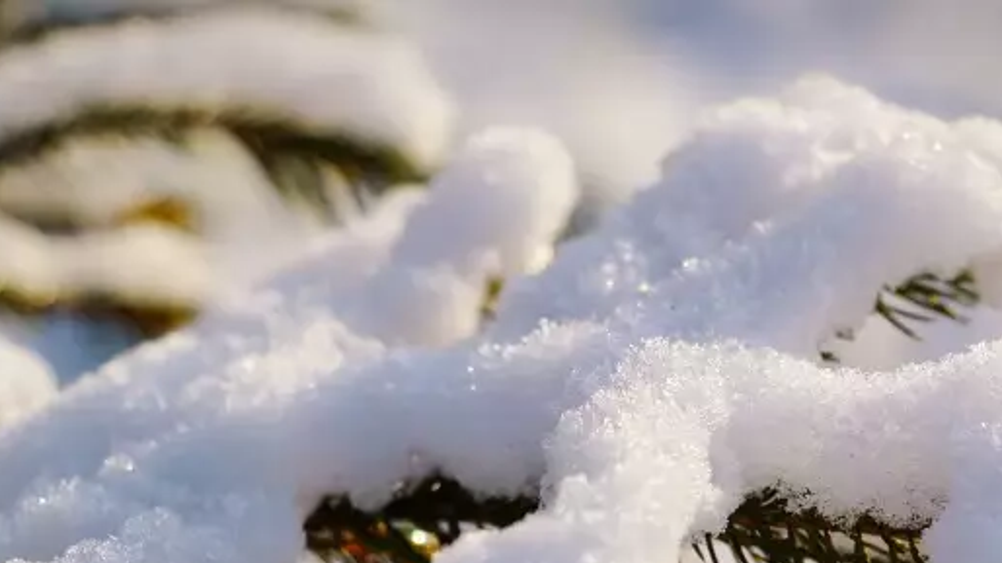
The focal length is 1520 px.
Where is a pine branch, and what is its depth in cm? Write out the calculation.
Position in the image: (745, 540)
Edges: (307, 523), (921, 558)
Size in pixels = √((921 − 307)² + (558 − 523)²) = 615 px
True size ≈ 9.5 cm
Depth = focal length × true size / size in pixels = 1520 × 9.5 / 615 = 23.5 cm
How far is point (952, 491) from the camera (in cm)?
20.9
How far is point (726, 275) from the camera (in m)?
0.251
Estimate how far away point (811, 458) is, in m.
0.216
